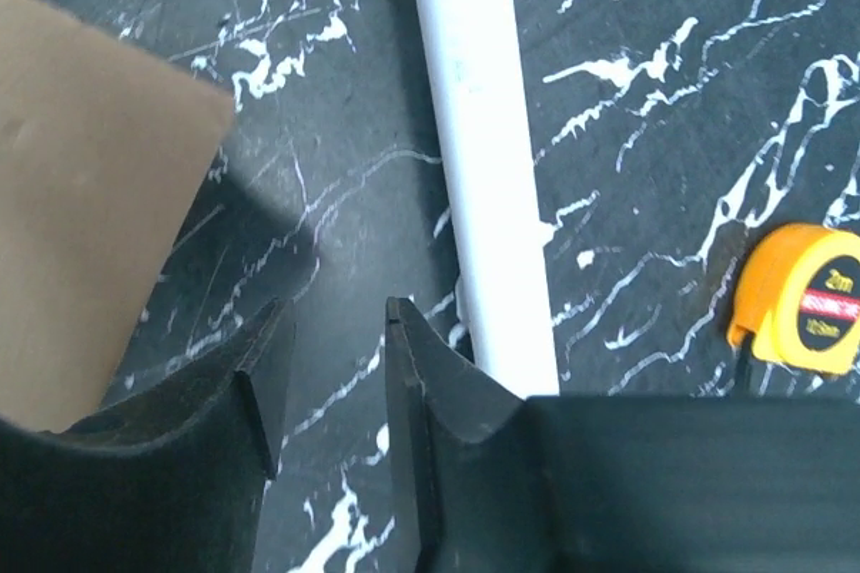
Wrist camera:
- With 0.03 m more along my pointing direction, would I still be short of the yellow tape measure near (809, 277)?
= yes
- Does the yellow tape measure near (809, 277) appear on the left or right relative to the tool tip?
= right
